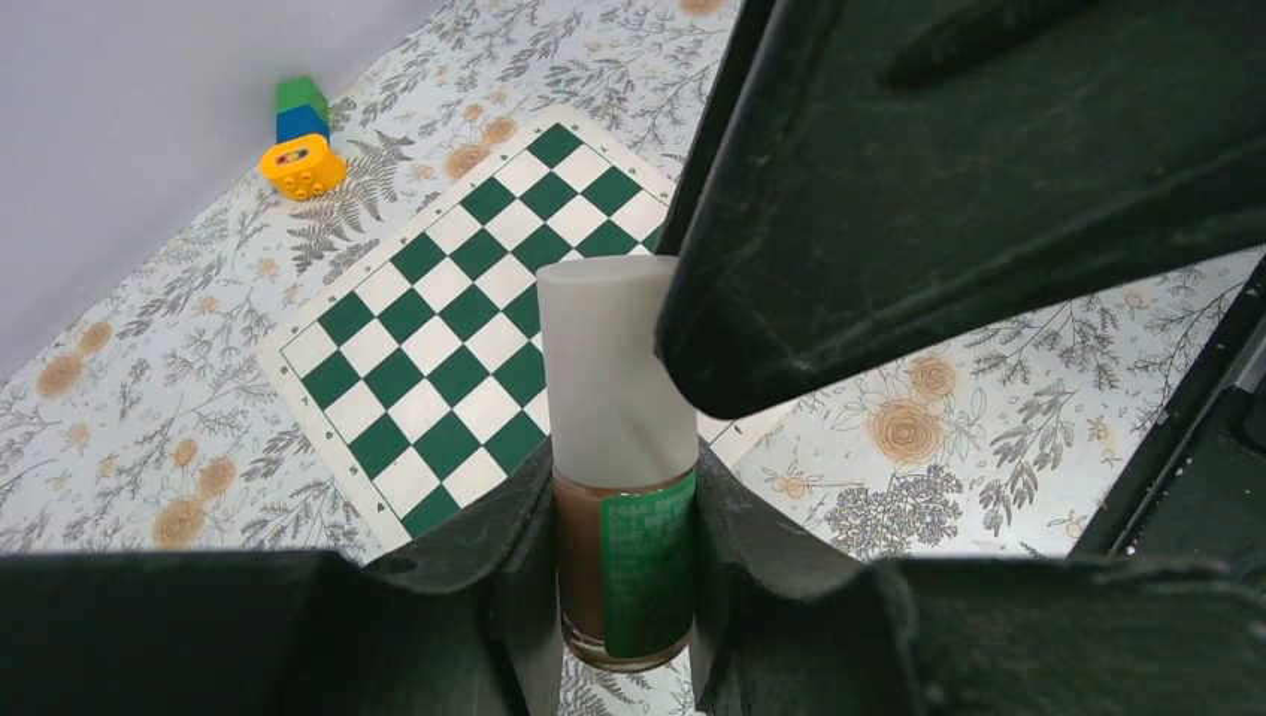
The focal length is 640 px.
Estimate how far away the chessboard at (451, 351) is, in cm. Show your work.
Real span ≈ 33.3 cm
Edge pixels: (323, 458), (663, 177)
Span in pixels = √((663 − 323)² + (458 − 177)²) = 441 px
Depth = focal length × real span / span in pixels = 640 × 33.3 / 441 = 48.3 cm
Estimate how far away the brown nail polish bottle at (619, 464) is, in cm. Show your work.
Real span ≈ 2.2 cm
Edge pixels: (554, 469), (696, 459)
Span in pixels = √((696 − 554)² + (469 − 459)²) = 142 px
Depth = focal length × real span / span in pixels = 640 × 2.2 / 142 = 9.9 cm
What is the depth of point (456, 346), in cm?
47.9
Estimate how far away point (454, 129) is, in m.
0.573
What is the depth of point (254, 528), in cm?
44.8
